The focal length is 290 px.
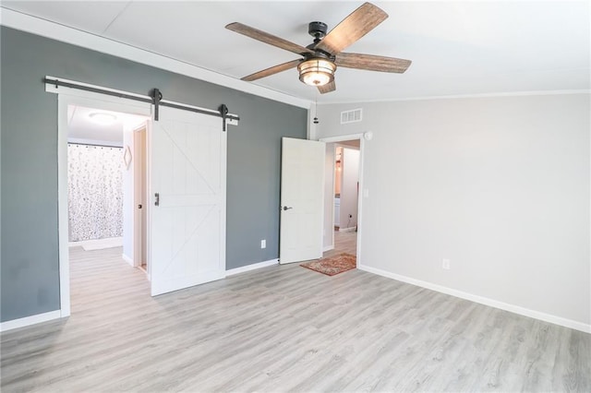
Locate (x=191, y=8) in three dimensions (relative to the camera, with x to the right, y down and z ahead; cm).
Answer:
(-80, -144, 225)

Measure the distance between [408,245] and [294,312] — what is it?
193 centimetres

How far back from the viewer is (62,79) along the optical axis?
2.75 metres

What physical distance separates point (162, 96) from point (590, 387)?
458cm

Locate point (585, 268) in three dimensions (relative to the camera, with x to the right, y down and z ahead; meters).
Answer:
(2.84, 0.71, 2.87)

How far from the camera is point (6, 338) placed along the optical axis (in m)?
2.47

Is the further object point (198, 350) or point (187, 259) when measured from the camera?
point (187, 259)

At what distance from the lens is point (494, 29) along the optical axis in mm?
2078

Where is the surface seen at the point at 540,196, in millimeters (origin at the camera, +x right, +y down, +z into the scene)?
(2565, -5, 3074)

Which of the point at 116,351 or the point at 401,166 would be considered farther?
the point at 401,166

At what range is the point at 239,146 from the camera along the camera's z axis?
164 inches

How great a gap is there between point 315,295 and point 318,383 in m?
1.49

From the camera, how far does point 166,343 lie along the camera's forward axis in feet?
8.12

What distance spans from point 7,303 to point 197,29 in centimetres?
292

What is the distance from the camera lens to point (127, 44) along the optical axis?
9.87 ft

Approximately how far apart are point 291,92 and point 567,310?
4.22 meters

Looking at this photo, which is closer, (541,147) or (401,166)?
(541,147)

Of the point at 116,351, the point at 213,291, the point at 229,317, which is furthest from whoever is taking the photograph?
the point at 213,291

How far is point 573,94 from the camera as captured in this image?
2900 millimetres

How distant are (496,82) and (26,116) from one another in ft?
14.7

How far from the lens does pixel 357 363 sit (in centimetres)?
228

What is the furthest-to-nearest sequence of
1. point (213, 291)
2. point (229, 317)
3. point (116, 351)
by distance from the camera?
point (213, 291) → point (229, 317) → point (116, 351)

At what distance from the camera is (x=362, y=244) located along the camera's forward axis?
4570 millimetres
